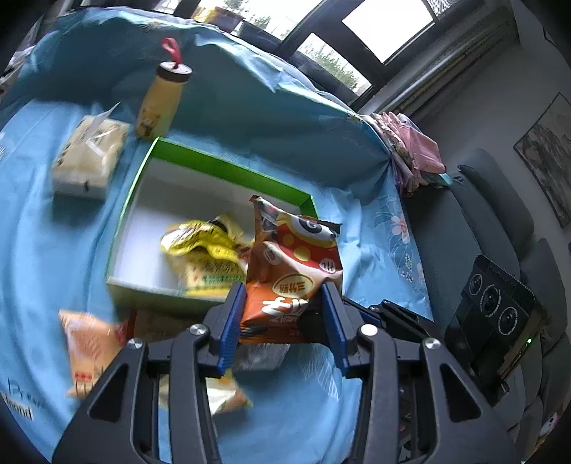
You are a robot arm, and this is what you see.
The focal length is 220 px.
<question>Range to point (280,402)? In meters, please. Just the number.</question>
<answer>0.207</answer>
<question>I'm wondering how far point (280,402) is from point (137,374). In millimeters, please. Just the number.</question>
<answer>229</answer>
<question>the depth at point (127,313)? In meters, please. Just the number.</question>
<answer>0.172</answer>
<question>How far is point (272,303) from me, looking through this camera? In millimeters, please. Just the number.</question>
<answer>105</answer>
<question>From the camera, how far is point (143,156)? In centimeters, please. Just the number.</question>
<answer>28.1</answer>
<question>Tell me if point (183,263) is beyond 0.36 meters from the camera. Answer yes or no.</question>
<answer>No</answer>
